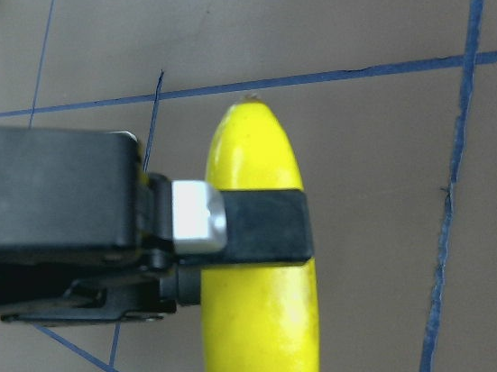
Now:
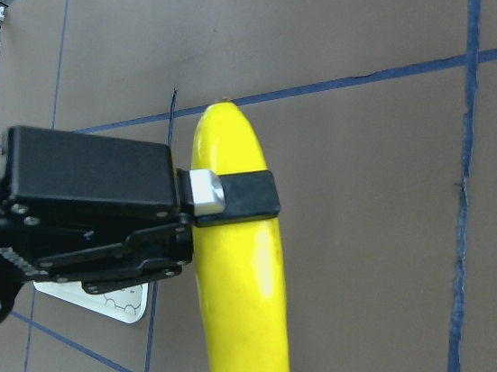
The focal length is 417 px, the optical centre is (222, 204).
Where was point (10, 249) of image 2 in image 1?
moved
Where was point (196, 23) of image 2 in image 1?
[189, 3]
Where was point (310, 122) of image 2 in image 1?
[298, 114]
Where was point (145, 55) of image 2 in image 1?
[134, 33]
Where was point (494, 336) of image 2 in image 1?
[468, 348]
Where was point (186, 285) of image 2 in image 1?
hidden
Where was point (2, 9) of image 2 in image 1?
out of view
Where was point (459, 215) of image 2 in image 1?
[443, 222]
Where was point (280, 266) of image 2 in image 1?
moved
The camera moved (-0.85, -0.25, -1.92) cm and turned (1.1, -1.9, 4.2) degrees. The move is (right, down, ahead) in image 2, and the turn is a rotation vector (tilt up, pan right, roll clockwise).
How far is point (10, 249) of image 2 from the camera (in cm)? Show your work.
Match in image 1: it moved, so can't triangulate
Depth by eye ~ 18.0 cm
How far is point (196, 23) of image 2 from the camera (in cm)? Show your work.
Match in image 1: (189, 3)
Lens distortion: small
Corrected for the turn = (189, 3) rotated by (-1.1, 1.9, -4.2) degrees = (189, 16)
Shift in x = 189 - 196 = -7 px, too small to triangulate
Depth by eye ~ 61.4 cm
